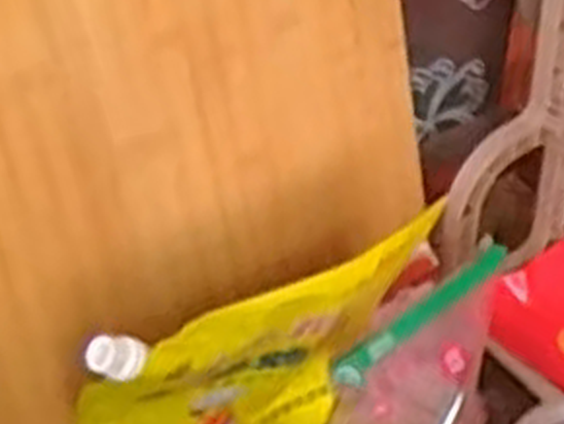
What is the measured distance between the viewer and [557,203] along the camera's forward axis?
0.863m

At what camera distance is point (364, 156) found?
764 millimetres

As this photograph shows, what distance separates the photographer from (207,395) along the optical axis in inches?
27.59

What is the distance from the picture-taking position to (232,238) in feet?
2.427

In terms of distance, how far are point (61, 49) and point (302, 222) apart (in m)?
0.203

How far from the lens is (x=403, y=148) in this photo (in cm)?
77.6

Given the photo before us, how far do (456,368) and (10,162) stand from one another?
27.1cm

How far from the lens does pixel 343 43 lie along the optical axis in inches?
28.43

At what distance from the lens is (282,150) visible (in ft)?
2.401

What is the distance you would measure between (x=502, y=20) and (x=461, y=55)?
0.046 metres

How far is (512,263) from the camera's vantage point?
874 millimetres

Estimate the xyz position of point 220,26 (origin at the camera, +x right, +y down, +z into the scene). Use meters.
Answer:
(-0.035, -0.106, 0.679)

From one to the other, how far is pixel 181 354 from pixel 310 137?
20.6 centimetres

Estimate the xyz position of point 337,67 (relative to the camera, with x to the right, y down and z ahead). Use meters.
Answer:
(0.034, -0.089, 0.726)

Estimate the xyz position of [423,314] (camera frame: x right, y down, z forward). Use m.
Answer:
(0.080, 0.058, 0.680)

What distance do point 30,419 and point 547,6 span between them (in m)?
0.396

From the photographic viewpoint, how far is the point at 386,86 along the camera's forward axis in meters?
0.749

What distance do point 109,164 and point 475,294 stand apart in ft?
0.738
